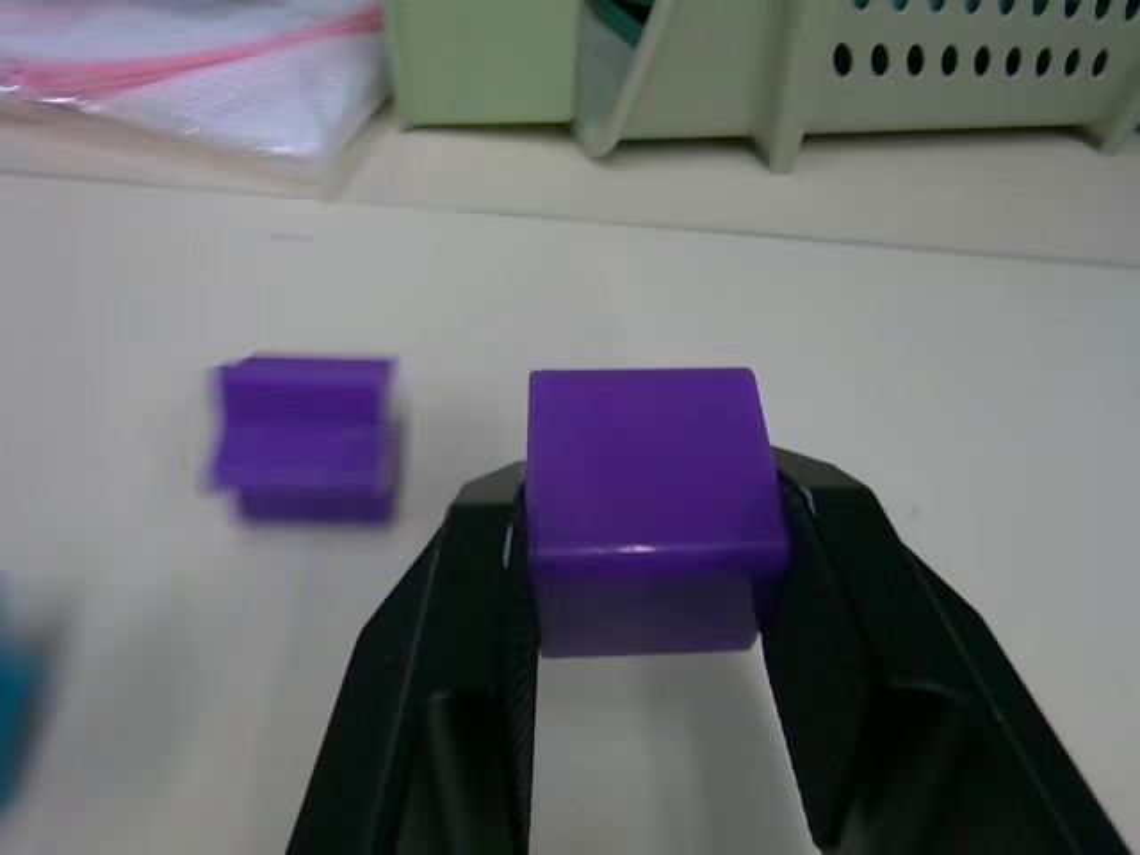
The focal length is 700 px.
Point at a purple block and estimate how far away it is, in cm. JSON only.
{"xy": [654, 515], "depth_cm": 7.7}
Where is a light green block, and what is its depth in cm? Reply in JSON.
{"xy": [524, 75], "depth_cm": 27.7}
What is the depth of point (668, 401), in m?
0.09
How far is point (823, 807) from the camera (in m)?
0.07
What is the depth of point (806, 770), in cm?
7.0
